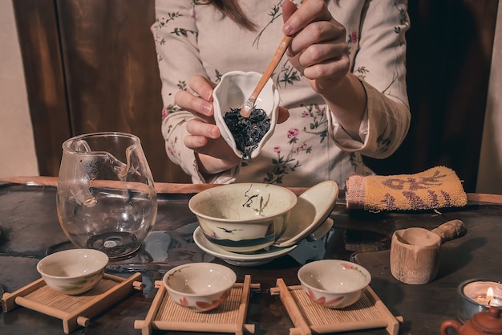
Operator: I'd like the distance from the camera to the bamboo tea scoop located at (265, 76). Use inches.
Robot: Roughly 30 inches from the viewpoint.
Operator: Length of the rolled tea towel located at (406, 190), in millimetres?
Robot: It's 132 millimetres long.
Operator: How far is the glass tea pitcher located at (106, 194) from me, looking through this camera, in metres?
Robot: The depth is 0.75 metres.
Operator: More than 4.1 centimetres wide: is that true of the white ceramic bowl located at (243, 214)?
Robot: Yes
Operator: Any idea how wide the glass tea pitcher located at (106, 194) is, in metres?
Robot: I'd put it at 0.10 metres.
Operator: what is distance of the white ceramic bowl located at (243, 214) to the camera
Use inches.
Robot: It's about 30 inches away.
